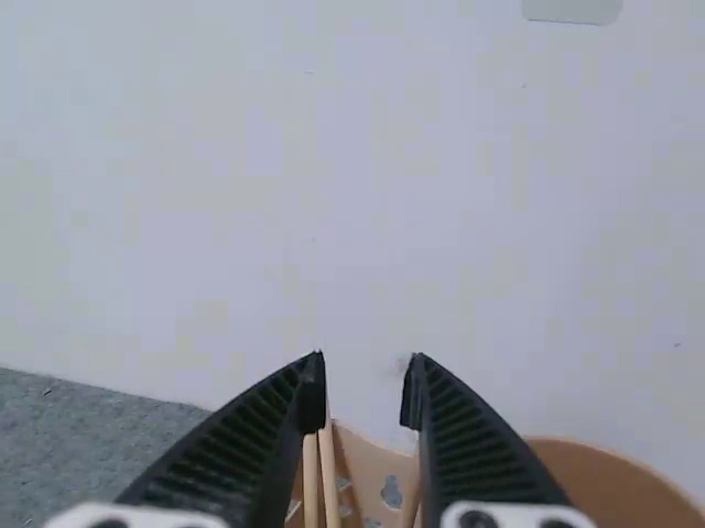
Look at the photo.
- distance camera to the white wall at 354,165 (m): 0.35
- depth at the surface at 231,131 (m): 0.36
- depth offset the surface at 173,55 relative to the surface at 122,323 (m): -0.12
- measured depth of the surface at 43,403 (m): 0.50
